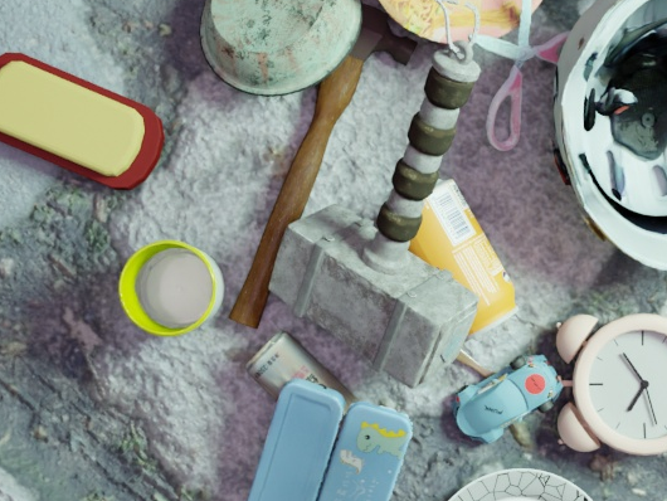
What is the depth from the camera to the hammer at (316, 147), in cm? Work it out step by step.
Edge pixels: (389, 26), (229, 317)
True size across the view ≈ 31.3 cm
Size in pixels = √((389 − 229)² + (317 − 26)²) = 332 px
Focal length ≈ 1150 px
Distance from the camera = focal length × true size / size in pixels = 1150 × 31.3 / 332 = 108.4 cm
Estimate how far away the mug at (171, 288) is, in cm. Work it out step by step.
Edge pixels: (118, 287), (224, 287)
True size across the view ≈ 9.5 cm
Size in pixels = 224 − 118 = 106 px
Distance from the camera = focal length × true size / size in pixels = 1150 × 9.5 / 106 = 103.1 cm
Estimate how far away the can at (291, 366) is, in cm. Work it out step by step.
Edge pixels: (270, 338), (346, 409)
True size across the view ≈ 9.7 cm
Size in pixels = √((346 − 270)² + (409 − 338)²) = 104 px
Distance from the camera = focal length × true size / size in pixels = 1150 × 9.7 / 104 = 107.3 cm
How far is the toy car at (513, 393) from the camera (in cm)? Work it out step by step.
Edge pixels: (457, 428), (553, 367)
True size across the view ≈ 10.7 cm
Size in pixels = √((553 − 457)² + (428 − 367)²) = 114 px
Distance from the camera = focal length × true size / size in pixels = 1150 × 10.7 / 114 = 107.9 cm
